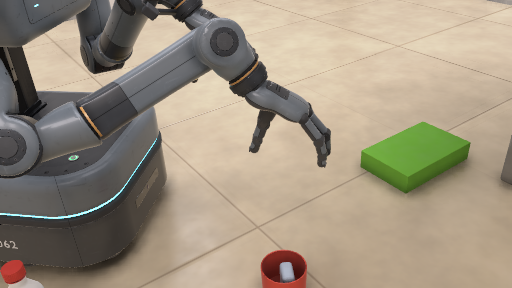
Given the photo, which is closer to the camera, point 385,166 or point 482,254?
point 482,254

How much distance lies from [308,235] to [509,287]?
419 millimetres

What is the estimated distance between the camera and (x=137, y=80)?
737 millimetres

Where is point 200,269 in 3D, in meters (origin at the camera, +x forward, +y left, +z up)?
(1.023, 0.120, -0.271)

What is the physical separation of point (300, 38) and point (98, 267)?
1.57 metres

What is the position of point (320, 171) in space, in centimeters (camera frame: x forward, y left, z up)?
(131.7, -17.9, -7.6)

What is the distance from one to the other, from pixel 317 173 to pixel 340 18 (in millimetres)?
1455

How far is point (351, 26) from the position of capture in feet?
7.87

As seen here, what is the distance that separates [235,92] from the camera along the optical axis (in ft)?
2.43

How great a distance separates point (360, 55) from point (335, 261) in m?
1.24

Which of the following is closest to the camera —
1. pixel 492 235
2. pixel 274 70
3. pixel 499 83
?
pixel 492 235

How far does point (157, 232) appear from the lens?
113.2 centimetres

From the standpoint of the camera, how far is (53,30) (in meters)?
2.59

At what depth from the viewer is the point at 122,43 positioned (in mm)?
970

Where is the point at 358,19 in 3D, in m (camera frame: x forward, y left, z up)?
(2.494, -0.539, 0.655)

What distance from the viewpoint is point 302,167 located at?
133.8cm

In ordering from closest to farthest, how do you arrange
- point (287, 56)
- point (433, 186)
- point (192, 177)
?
point (433, 186)
point (192, 177)
point (287, 56)

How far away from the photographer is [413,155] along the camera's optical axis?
4.146 feet

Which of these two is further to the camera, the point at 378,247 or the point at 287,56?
the point at 287,56

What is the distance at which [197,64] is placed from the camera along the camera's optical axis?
2.501 feet

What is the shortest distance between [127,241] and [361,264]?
51.0 cm

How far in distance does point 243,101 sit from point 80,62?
886 mm

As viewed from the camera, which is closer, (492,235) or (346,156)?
(492,235)
